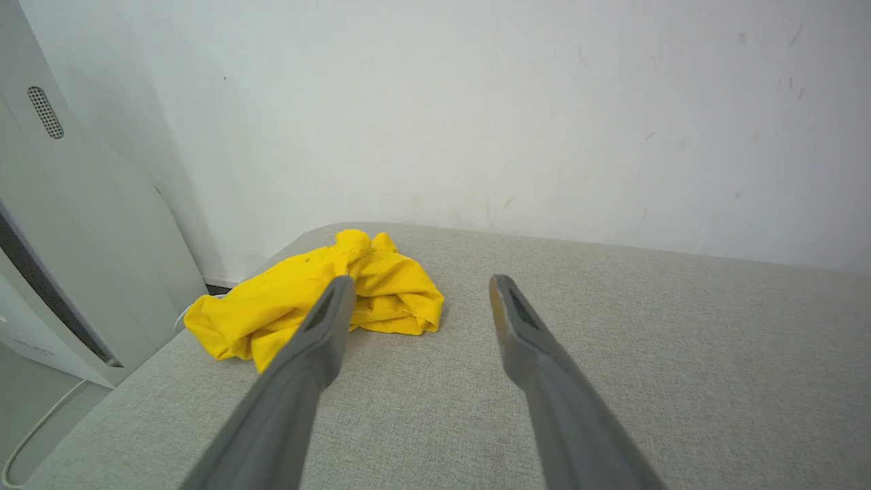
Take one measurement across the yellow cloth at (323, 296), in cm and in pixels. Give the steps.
Real size ≈ 21.7 cm
Endpoints: (188, 329), (424, 272)
Size in pixels = sqrt((424 - 188)^2 + (329 - 272)^2) = 243 px
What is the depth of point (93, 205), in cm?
62.6
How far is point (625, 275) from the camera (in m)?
0.376
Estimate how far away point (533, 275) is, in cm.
37.8
